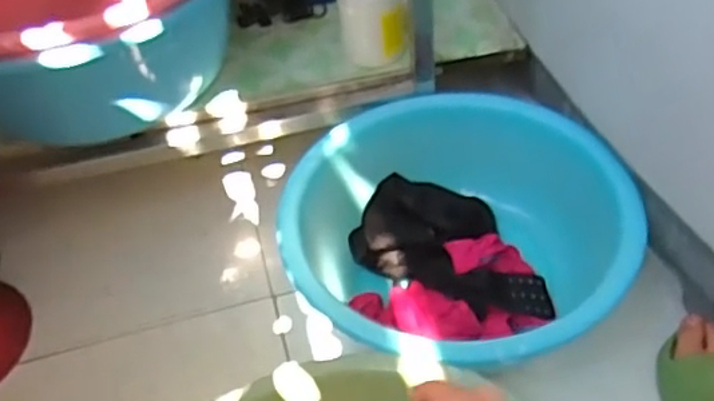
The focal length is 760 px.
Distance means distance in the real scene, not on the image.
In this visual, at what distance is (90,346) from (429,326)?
0.40 m

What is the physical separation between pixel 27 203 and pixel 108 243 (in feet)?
0.48

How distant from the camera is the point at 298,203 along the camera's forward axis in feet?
2.72

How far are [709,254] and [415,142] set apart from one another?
0.35 metres

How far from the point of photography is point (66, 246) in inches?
39.54

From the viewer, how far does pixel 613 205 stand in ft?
2.66

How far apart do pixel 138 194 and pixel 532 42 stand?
56.8 centimetres

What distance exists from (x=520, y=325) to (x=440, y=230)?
148 millimetres

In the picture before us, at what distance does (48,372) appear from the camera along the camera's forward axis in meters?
0.84

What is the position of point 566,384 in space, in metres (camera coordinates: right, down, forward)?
(0.229, 0.202, 0.832)

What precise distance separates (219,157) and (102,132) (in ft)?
0.70

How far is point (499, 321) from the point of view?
31.77 inches

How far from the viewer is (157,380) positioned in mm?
843

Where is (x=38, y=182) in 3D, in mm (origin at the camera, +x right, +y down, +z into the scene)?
(-451, -26, 1072)

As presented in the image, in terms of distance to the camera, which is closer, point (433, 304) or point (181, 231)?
point (433, 304)

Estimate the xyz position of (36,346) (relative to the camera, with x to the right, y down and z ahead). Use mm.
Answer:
(-370, 169, 877)

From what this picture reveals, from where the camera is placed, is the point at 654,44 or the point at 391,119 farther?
the point at 391,119

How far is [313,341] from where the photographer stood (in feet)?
2.84

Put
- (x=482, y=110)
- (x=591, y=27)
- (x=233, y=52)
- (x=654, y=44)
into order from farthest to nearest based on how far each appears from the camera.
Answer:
(x=233, y=52)
(x=482, y=110)
(x=591, y=27)
(x=654, y=44)

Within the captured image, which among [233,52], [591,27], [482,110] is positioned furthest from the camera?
[233,52]

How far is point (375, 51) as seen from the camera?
3.052 feet

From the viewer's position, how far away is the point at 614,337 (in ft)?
2.83

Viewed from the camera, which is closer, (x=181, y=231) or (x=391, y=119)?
(x=391, y=119)
